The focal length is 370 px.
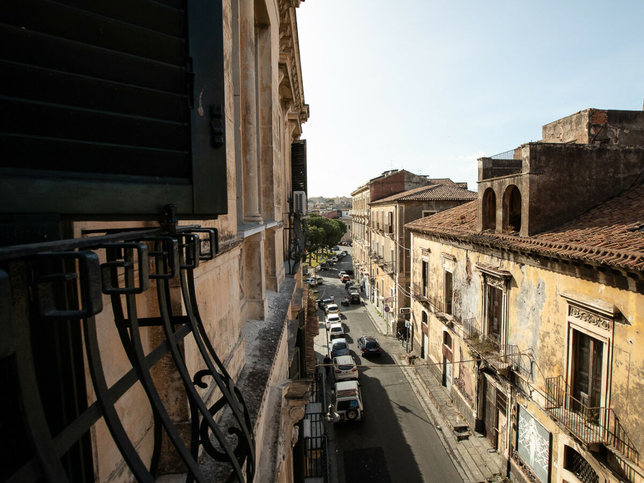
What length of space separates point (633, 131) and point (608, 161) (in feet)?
6.15

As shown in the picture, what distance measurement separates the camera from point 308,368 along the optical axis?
10305mm

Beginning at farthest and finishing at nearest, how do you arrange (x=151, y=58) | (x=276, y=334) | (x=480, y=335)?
(x=480, y=335) > (x=276, y=334) > (x=151, y=58)

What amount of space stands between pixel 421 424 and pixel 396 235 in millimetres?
12667

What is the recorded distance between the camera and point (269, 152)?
6793 mm

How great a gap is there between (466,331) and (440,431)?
3987 millimetres

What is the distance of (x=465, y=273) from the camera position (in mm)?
14211

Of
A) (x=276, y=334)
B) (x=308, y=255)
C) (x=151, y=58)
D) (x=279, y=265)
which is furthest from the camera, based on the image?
(x=308, y=255)

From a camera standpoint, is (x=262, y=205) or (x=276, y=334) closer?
(x=276, y=334)

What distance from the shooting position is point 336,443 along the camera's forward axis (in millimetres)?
13852

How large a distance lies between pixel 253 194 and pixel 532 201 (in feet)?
29.6

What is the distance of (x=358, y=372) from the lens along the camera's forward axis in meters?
19.2

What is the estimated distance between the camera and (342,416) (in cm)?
1474

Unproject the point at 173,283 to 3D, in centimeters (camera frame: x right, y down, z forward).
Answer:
(-89, 25, 220)

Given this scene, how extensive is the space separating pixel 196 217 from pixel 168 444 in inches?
62.1

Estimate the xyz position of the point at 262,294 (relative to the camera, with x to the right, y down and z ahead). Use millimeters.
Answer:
(-863, 777, 5359)

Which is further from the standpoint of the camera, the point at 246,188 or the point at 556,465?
the point at 556,465

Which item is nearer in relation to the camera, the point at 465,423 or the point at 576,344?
the point at 576,344

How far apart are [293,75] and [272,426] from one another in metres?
10.0

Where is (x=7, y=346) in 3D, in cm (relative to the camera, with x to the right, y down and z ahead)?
(-60, 20, 70)

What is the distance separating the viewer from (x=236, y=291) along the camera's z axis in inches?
140

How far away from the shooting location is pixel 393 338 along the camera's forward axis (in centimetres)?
2500

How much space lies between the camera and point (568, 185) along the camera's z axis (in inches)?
427
